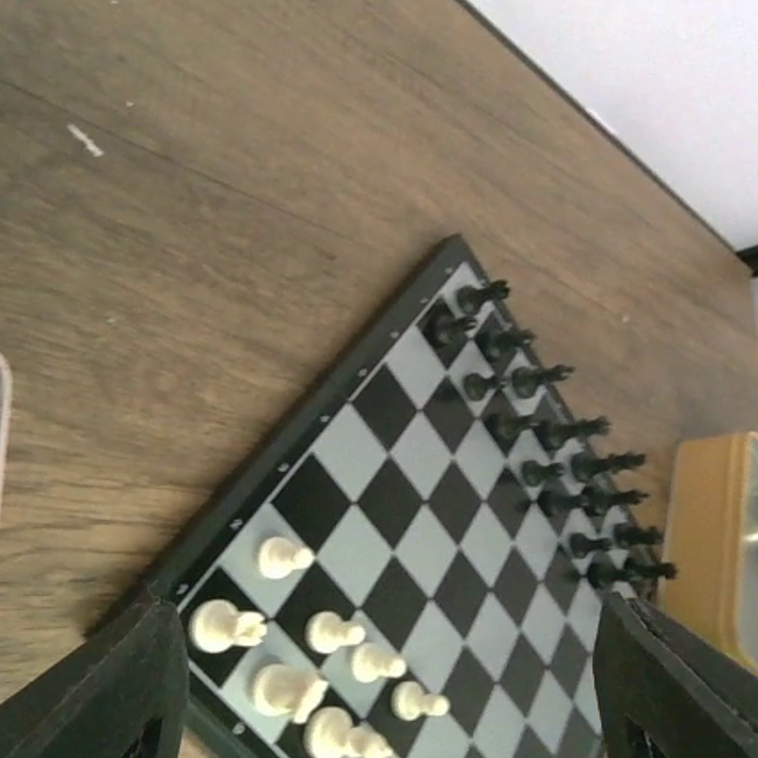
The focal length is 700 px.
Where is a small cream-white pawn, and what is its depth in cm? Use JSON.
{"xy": [413, 703], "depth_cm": 29.6}
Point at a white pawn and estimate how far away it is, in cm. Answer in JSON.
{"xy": [221, 627], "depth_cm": 24.5}
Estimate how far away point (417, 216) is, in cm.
40.4
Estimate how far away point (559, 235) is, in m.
0.515
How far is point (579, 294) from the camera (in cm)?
51.7
